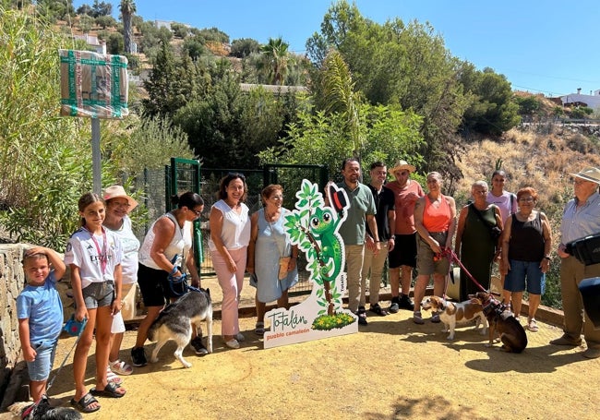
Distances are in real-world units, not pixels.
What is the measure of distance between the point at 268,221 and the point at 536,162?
35699mm

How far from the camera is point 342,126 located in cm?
1177

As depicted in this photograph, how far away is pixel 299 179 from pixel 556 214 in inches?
343

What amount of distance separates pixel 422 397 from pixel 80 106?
162 inches

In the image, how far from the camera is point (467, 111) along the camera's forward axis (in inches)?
1406

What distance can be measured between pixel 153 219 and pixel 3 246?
5.47m

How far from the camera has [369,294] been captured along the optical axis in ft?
20.8

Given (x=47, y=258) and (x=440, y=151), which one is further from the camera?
(x=440, y=151)

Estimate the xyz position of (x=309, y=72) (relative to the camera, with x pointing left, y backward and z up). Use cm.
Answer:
(-54, -2508, 766)

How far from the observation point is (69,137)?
642 cm

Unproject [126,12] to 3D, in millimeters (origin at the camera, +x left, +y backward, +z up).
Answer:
(25834, -66875, 29329)

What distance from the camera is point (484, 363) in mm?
4594

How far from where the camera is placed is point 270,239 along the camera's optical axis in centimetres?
482

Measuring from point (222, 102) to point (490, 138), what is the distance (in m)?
24.5

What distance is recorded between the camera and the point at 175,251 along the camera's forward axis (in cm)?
413

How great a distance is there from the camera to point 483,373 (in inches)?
171

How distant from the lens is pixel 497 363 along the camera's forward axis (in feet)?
15.1

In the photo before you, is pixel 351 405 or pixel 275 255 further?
pixel 275 255

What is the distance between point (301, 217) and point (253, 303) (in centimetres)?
185

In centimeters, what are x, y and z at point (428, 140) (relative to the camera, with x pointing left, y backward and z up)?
(-586, -2048, 315)

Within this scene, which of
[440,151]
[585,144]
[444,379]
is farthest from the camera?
[585,144]

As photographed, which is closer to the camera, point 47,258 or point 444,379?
point 47,258

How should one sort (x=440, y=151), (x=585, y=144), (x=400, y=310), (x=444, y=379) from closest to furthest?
(x=444, y=379) < (x=400, y=310) < (x=440, y=151) < (x=585, y=144)
